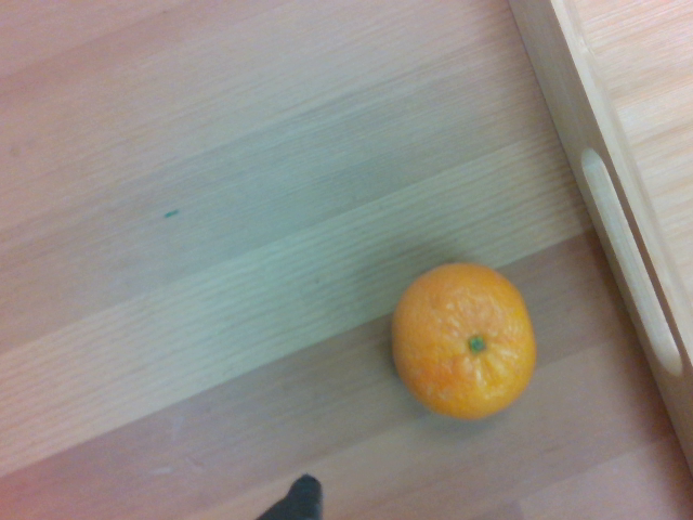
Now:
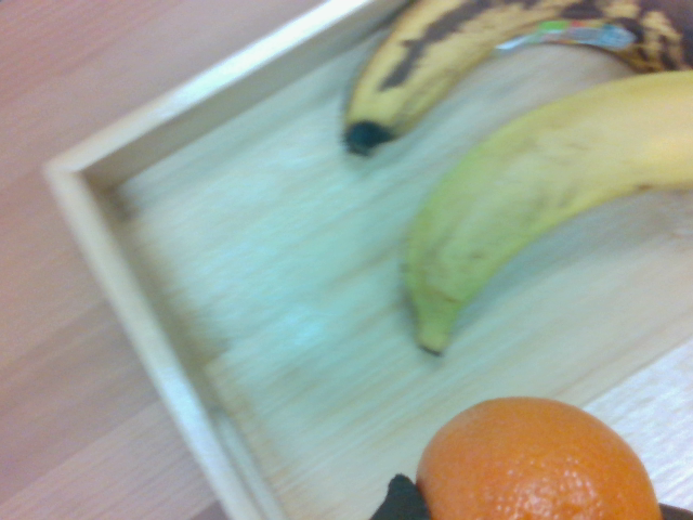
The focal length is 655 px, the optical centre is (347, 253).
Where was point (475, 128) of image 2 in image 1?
out of view
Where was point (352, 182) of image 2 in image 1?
out of view
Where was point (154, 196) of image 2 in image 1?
out of view
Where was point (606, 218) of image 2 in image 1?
out of view
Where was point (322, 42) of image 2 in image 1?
out of view
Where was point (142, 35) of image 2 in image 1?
out of view
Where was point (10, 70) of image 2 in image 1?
out of view
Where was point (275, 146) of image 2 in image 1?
out of view
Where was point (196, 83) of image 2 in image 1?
out of view
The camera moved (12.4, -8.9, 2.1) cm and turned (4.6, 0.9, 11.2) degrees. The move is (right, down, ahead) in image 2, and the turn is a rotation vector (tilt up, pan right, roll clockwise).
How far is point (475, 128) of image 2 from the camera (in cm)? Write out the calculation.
In image 1: out of view, so can't triangulate
Estimated depth ≈ 26.5 cm
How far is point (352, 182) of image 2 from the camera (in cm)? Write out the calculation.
In image 1: out of view, so can't triangulate
Estimated depth ≈ 26.1 cm
